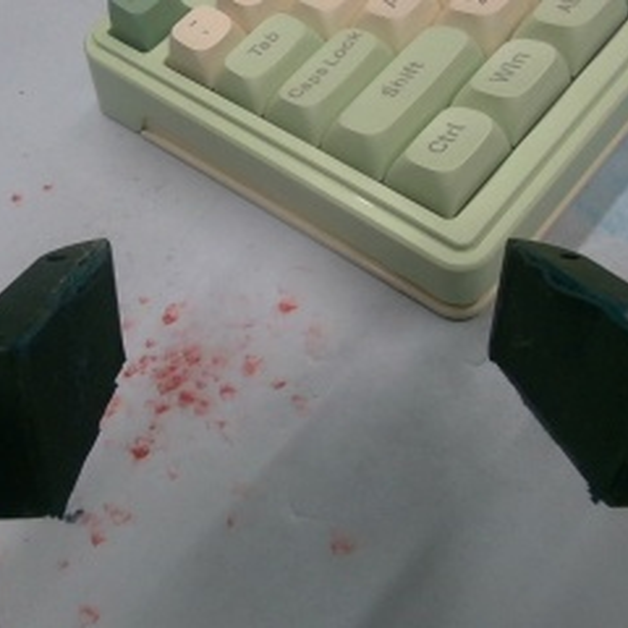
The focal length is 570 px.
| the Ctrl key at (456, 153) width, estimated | 0.023 metres |
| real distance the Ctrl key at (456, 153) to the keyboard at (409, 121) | 0.015 metres |
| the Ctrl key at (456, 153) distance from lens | 0.117 metres |
